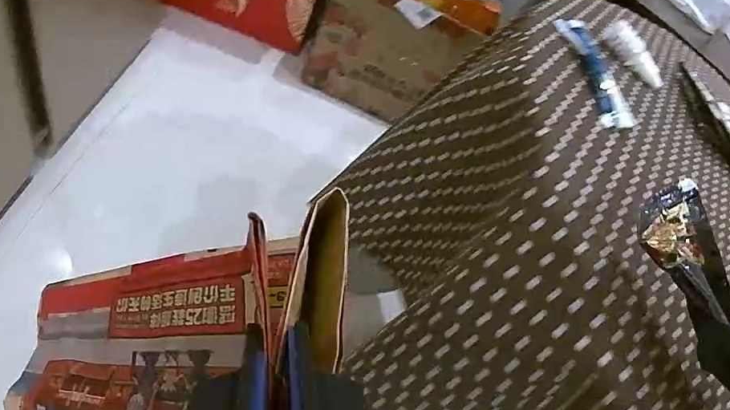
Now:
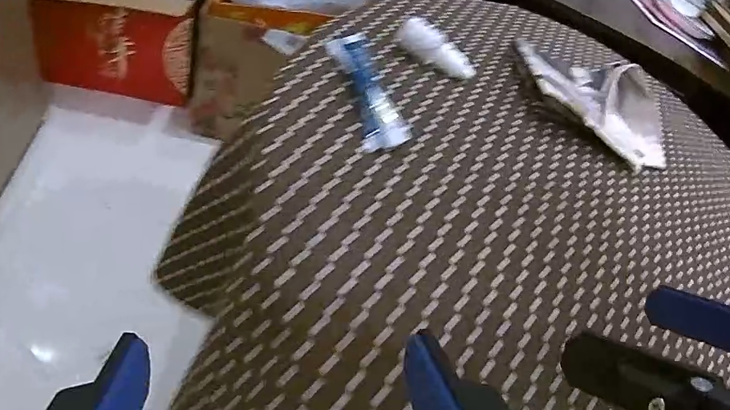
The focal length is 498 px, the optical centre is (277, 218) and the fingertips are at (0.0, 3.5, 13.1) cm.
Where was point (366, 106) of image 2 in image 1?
[600, 86]
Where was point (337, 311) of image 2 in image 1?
[609, 255]
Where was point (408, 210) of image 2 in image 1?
[637, 185]
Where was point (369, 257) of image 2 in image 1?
[621, 215]
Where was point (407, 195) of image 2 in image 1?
[634, 172]
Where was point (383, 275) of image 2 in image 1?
[630, 234]
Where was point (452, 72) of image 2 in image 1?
[646, 78]
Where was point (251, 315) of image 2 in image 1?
[535, 245]
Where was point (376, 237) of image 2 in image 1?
[622, 200]
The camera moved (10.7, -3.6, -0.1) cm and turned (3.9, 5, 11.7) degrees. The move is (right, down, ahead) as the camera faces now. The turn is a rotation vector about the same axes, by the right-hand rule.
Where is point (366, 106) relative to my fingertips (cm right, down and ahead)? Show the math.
Same point in image 1: (600, 86)
Lens distortion: too large to triangulate
Depth ≈ 27.7 cm
Right of the camera ≈ 5.1 cm
Down from the camera ≈ -6.4 cm
Offset = (right, down, depth) − fingertips = (5.1, -6.4, 27.7) − (0.0, 3.5, 13.1) = (5.1, -9.9, 14.6) cm
Between the fingers? no
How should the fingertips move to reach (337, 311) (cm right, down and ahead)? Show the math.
Same point in image 1: (609, 255)
Lens distortion: too large to triangulate
Depth ≈ 19.4 cm
Right of the camera = (x − centre x) × depth ÷ focal length = (337 − 277) × 19.4 ÷ 498 = 2.3 cm
Down from the camera = (y − centre y) × depth ÷ focal length = (311 − 218) × 19.4 ÷ 498 = 3.6 cm
Offset = (right, down, depth) − fingertips = (2.3, 3.6, 19.4) − (0.0, 3.5, 13.1) = (2.3, 0.1, 6.3) cm
Between the fingers? no
